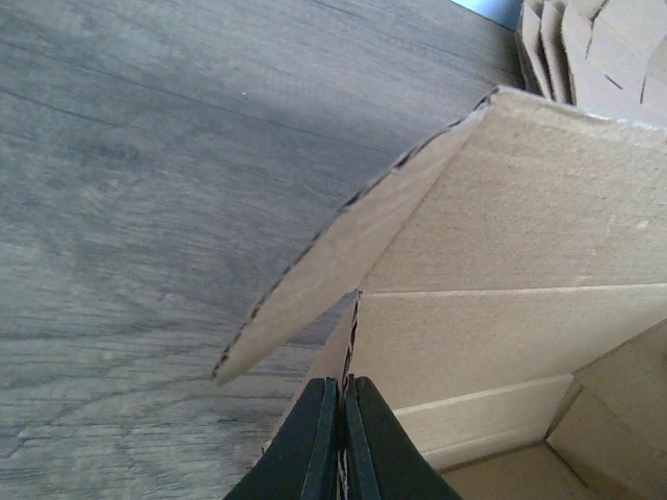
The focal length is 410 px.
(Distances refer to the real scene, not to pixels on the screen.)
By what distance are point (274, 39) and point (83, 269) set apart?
0.665ft

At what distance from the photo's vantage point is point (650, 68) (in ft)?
1.493

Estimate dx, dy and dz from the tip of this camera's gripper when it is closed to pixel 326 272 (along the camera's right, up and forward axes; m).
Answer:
(-0.003, 0.031, -0.008)

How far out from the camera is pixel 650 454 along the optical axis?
191 millimetres

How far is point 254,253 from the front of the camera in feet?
0.707

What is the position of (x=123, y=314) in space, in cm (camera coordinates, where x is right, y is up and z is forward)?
(-9.5, -2.7, 17.9)

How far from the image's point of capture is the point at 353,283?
0.311 feet

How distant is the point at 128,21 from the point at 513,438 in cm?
33.1

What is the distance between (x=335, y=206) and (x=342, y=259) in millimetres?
165

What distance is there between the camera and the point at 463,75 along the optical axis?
1.194ft

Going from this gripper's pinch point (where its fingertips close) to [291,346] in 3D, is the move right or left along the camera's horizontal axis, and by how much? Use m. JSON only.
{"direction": "left", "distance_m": 0.024}

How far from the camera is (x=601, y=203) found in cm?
10.5

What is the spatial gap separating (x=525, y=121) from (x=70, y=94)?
0.227m

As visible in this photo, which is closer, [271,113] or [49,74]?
[49,74]

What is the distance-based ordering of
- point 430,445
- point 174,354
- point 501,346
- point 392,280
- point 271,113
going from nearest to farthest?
point 392,280 < point 501,346 < point 174,354 < point 430,445 < point 271,113

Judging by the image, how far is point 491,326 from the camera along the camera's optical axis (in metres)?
0.140

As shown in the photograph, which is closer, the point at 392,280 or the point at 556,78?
the point at 392,280

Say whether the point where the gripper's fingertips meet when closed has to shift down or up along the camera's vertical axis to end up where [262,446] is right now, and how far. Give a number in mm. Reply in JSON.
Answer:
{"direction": "down", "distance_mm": 51}

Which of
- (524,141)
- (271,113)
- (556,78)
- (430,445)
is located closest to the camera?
(524,141)

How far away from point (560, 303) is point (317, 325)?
11.5cm

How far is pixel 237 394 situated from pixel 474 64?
355 mm

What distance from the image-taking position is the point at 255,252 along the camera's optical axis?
21.6cm

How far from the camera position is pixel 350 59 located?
1.017 ft

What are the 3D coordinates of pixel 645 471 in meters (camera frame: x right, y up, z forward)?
(0.148, -0.105, 0.194)

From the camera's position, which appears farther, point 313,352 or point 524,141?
point 313,352

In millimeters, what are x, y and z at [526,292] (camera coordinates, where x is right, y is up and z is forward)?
(60, -12, 129)

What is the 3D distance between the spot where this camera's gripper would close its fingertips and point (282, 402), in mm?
106
